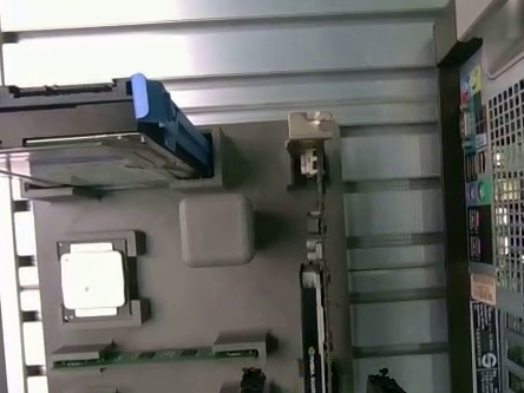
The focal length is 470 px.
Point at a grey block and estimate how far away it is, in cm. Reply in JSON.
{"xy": [217, 234], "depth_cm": 18.7}
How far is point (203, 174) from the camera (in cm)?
28.5
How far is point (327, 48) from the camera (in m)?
0.330
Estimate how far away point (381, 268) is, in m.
0.337
